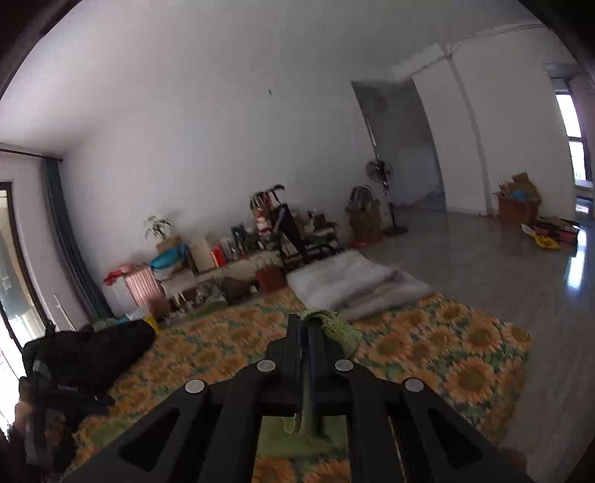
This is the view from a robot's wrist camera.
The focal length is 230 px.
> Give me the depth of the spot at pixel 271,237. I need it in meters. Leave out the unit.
2.04
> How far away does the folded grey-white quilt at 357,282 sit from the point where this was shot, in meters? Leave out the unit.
0.39
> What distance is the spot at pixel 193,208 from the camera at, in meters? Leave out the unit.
2.33
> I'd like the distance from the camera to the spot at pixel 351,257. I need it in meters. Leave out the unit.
0.49
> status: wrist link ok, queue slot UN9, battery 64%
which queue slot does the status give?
UN9
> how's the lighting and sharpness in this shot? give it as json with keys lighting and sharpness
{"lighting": "dim, with bright daylight at the window and doorway", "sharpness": "soft and a bit blurry"}
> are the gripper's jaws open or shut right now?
looks closed, or nearly so
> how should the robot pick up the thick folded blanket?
grip a good fold of the fabric and lift slowly so it doesn't unfold or drag.
